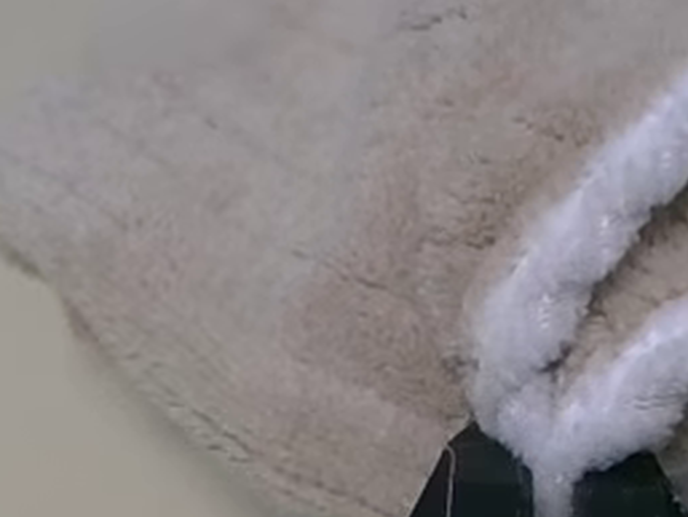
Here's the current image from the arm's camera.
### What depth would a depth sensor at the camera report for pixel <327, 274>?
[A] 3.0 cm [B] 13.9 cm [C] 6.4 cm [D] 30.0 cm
B

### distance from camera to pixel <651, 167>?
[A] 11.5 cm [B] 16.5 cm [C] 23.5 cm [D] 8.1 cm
A

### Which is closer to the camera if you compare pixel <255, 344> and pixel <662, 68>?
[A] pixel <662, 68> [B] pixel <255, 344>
A

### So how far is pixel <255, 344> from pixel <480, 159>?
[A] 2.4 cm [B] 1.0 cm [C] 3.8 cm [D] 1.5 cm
C

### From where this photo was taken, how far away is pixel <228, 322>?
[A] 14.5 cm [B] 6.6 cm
A

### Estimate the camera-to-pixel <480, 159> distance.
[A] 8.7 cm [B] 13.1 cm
B

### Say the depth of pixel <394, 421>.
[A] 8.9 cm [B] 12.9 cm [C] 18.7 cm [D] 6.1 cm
B

